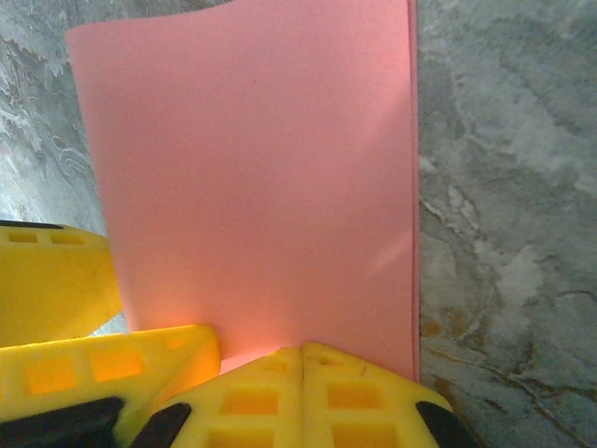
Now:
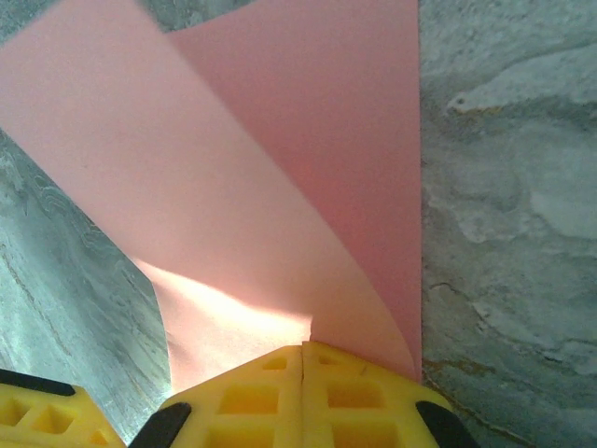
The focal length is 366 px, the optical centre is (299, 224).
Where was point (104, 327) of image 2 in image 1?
hidden
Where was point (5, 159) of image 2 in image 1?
[21, 117]
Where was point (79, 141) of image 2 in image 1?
[100, 96]
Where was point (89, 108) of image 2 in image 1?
[110, 57]
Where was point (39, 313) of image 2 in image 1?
hidden
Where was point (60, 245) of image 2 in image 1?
[81, 211]
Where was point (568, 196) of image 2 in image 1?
out of view
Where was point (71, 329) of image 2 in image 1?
hidden
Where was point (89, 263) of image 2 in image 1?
hidden
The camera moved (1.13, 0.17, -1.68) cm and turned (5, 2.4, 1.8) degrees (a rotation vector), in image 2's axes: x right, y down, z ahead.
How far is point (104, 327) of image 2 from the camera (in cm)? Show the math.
Same point in image 1: hidden, so can't triangulate
Depth ≈ 17.6 cm
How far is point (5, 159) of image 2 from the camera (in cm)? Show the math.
Same point in image 1: (21, 117)
Lens distortion: small
Without the rotation = (21, 117) rotated by (-5, -2.4, -1.8) degrees = (-1, 157)
Disparity in x = -1 - 5 = -6 px, too small to triangulate
Depth ≈ 21.5 cm
